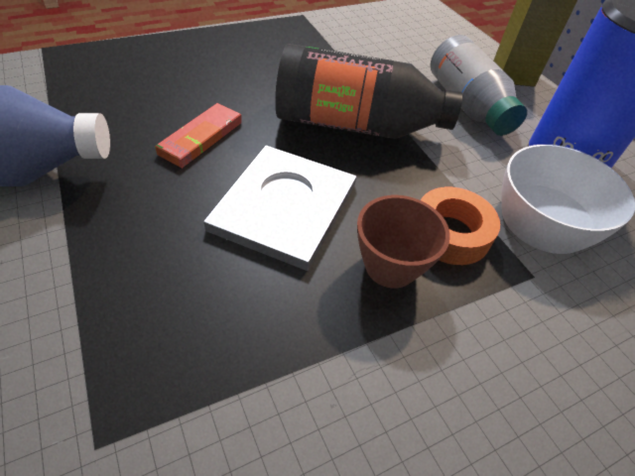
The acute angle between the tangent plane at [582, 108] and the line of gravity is 0 deg.
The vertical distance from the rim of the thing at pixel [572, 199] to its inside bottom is 3.2 cm.
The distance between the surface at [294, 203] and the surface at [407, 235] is 8.2 cm.
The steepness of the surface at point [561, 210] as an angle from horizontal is 0 deg.
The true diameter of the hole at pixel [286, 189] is 3.8 cm.
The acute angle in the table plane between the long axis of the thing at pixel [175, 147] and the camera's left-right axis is 58 deg.
